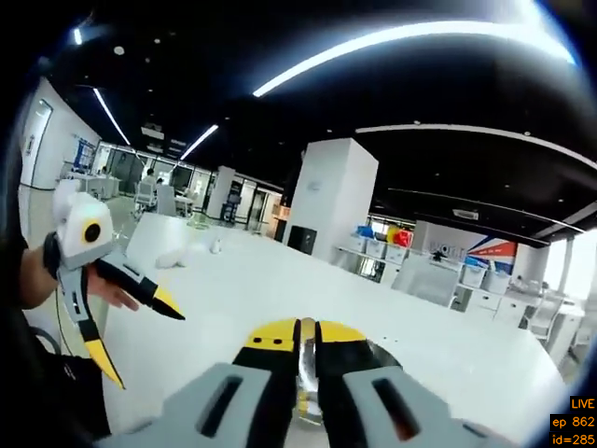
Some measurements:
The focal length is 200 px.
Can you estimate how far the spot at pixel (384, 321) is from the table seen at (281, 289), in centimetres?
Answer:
~36.9 centimeters
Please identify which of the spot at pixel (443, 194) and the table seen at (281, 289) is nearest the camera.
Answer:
The table seen at (281, 289) sits closer.
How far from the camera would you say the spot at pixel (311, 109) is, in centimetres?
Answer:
The depth is 279.2 centimeters.
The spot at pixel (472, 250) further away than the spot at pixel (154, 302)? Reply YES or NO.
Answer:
YES.
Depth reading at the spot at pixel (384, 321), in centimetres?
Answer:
I'd say 55.5 centimeters.
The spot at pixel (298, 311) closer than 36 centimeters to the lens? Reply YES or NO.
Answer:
NO.
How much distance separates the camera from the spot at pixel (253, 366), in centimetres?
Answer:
Its depth is about 5.7 centimeters.
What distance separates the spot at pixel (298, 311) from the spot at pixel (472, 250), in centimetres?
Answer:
About 850.4 centimeters, straight-line.
